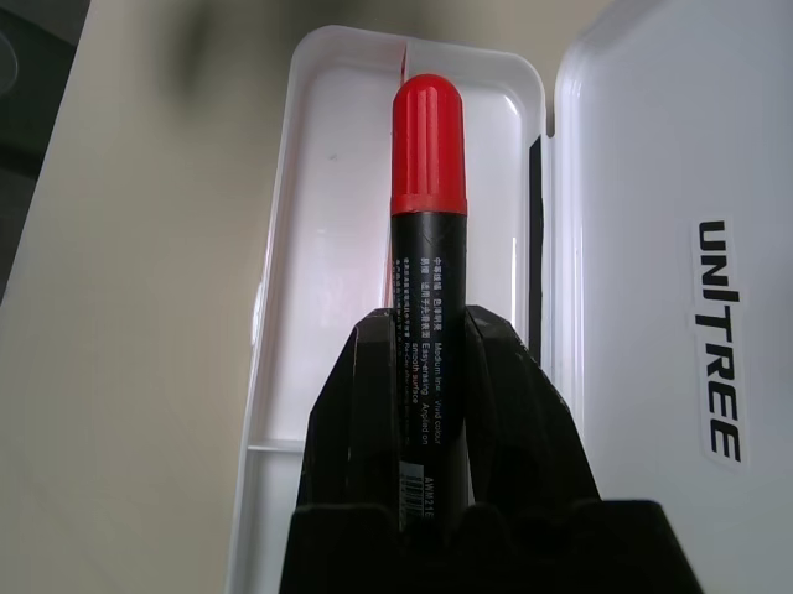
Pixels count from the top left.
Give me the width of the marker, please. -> around 0.6in
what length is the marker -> around 4.0in
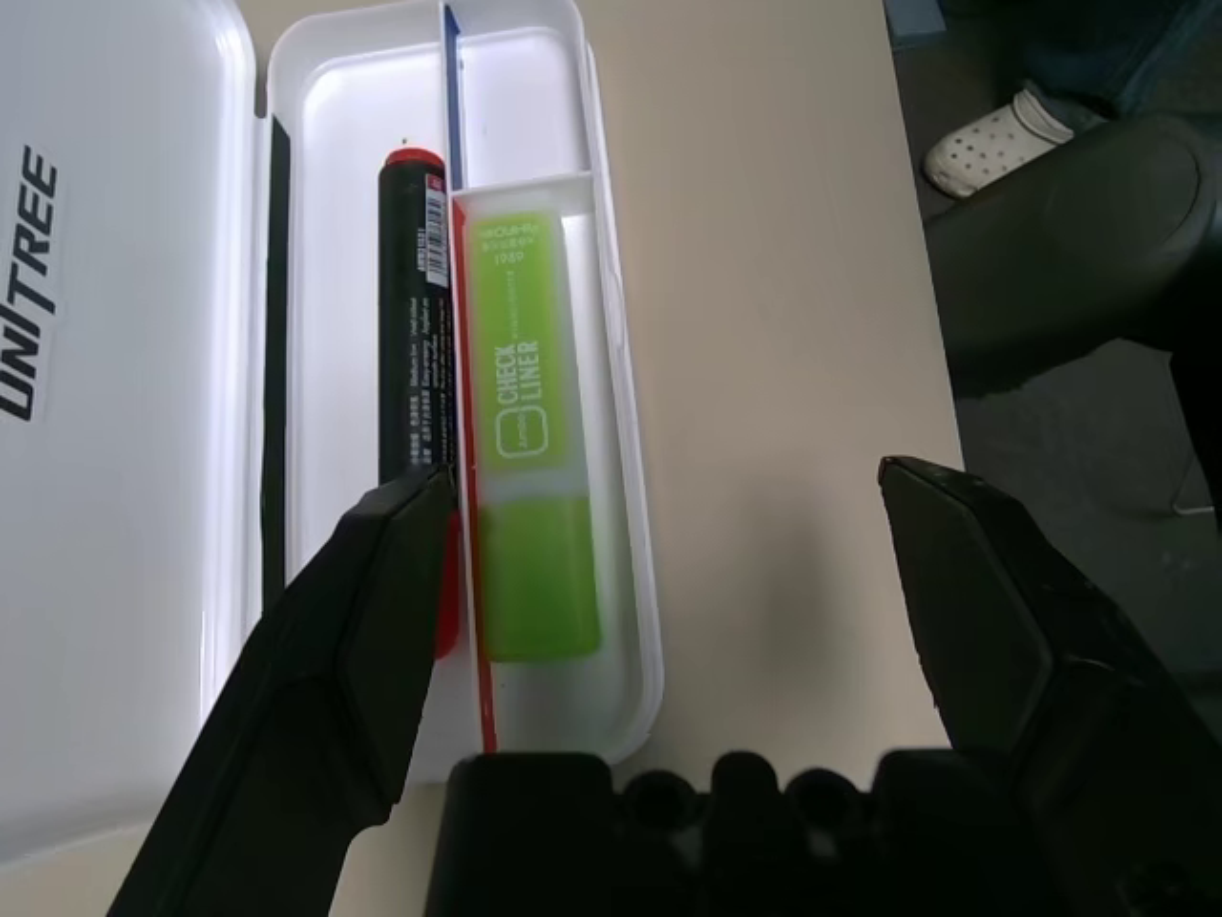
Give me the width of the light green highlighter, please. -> around 0.9in
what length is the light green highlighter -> around 4.1in
